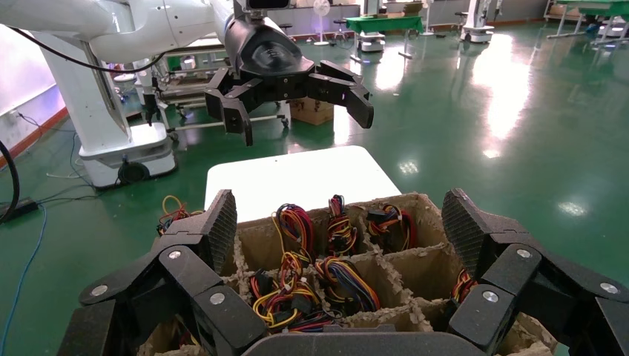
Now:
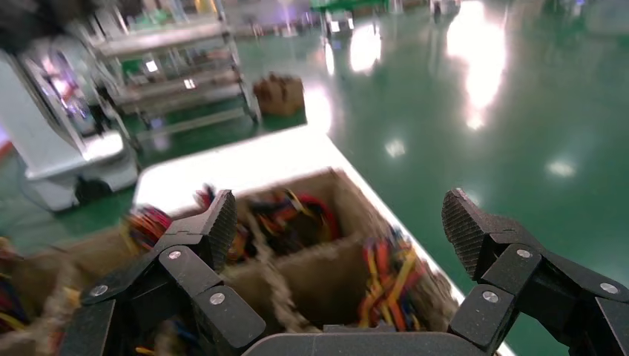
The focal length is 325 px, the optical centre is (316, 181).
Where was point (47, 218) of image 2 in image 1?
[90, 193]
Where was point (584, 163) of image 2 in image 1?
[596, 206]
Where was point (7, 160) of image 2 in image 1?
[50, 134]
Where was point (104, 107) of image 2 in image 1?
[157, 99]
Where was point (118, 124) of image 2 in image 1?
[160, 114]
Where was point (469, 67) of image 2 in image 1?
[492, 99]
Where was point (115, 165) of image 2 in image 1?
[155, 152]
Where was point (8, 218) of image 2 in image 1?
[54, 189]
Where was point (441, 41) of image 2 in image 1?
[468, 70]
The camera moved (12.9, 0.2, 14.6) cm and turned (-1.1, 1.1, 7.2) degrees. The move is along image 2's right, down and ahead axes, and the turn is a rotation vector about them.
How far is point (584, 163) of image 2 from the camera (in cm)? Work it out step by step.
Match in image 1: (596, 206)
Lens distortion: small
Without the rotation = (596, 206) rotated by (1.1, -1.1, -7.2) degrees = (586, 165)
Parallax in x = 586 - 584 = 2 px, too small to triangulate
Estimated depth ~ 189.2 cm
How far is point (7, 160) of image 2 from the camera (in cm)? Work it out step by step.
Match in image 1: (50, 134)
Lens distortion: small
Without the rotation = (50, 134) rotated by (1.1, -1.1, -7.2) degrees = (35, 162)
Parallax in x = 35 - 7 = 28 px
Pixels from centre = 35 - 316 = -281 px
Depth = (focal length * move right - pixels from centre * move ahead) / parallax = (325 * 12.9 - (-281) * 14.6) / 28 = (4192.5 - (-4102.6)) / 28 = 8295.1 / 28 = 296.3 cm
